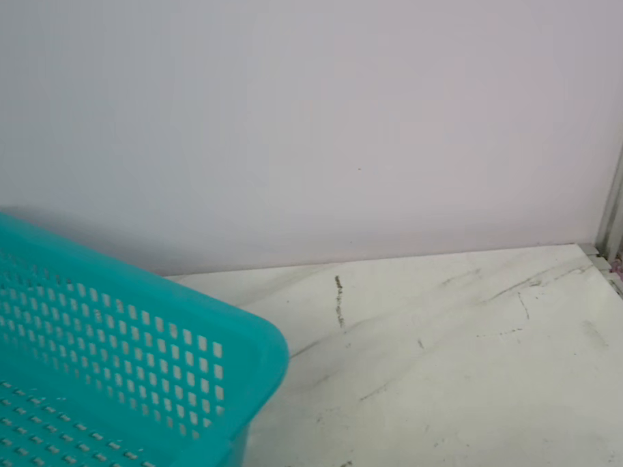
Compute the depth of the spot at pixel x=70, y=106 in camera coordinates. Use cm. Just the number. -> 43.9
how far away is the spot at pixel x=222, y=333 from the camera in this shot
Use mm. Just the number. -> 260
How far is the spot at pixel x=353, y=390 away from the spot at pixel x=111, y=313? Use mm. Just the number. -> 161
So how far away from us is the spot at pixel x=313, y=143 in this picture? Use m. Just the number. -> 0.447
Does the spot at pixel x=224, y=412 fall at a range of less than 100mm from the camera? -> no
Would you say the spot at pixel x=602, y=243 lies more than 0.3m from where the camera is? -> yes
